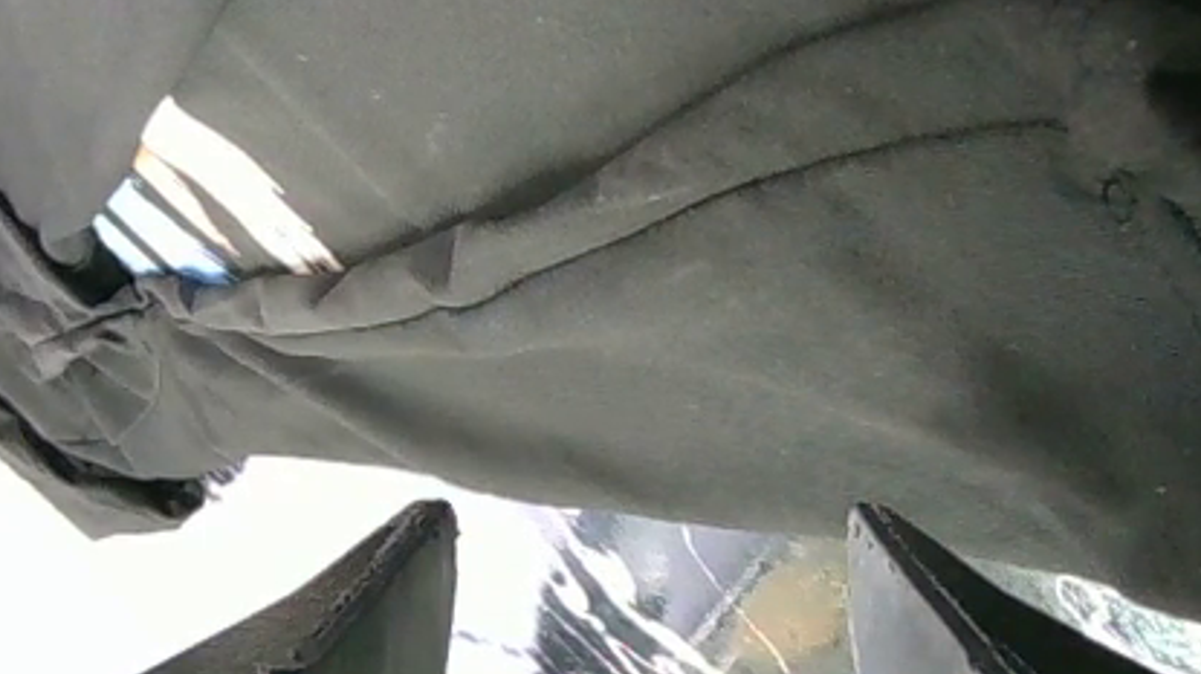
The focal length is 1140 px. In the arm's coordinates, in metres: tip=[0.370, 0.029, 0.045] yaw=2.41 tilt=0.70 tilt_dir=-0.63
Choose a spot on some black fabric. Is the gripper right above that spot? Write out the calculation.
Black fabric: at (808, 91)
Spot straight below the gripper: (774, 385)
Gap right in the image ~ -0.003 m
Gap up in the image ~ 0.048 m
Image right, in the arm's axes = (cos(yaw), sin(yaw)) = (cos(2.41), sin(2.41)) = (-0.744, 0.668)
Image up, in the arm's axes = (-sin(yaw), cos(yaw)) = (-0.668, -0.744)
Move = gap right * image right + gap up * image up = -0.003 * (-0.744, 0.668) + 0.048 * (-0.668, -0.744) = (-0.030, -0.038) m
New position = tip + move = (0.370, 0.029) + (-0.030, -0.038) = (0.340, -0.009) m
Length of the move = sqrt((-0.030)**2 + (-0.038)**2) = 0.048 m
Lined up (within 0.02 m)? 0.048 >= 0.02, so no
